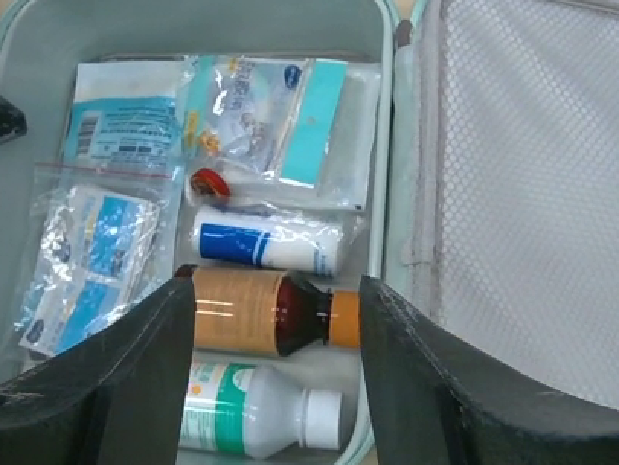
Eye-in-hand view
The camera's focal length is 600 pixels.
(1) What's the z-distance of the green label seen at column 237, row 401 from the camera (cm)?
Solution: 28.7 centimetres
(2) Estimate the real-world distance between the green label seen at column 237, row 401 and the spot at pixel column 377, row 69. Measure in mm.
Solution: 202 millimetres
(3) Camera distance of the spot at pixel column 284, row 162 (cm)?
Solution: 32.9 centimetres
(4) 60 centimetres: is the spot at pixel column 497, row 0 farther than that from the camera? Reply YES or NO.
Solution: NO
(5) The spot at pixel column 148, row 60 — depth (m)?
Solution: 0.390 metres
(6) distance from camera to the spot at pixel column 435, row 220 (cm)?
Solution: 25.3 centimetres
